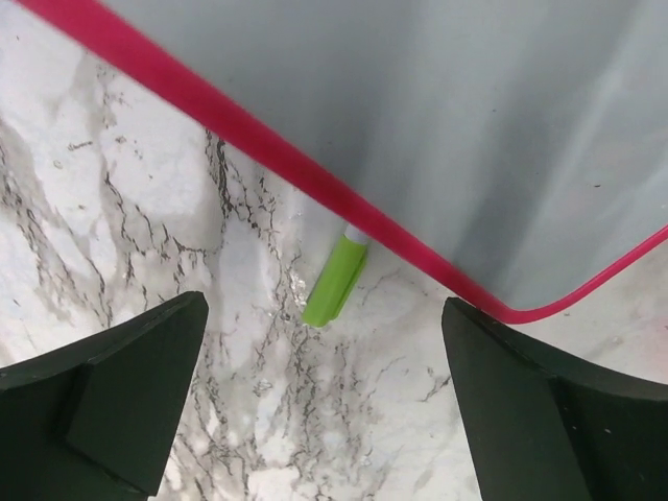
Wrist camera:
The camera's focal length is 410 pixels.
Give your best guess for how wide the green marker is. Answer: 15 mm.
How long does the green marker measure from end to end? Answer: 46 mm.
For this image, determine the depth of the green marker. Answer: 169 mm.
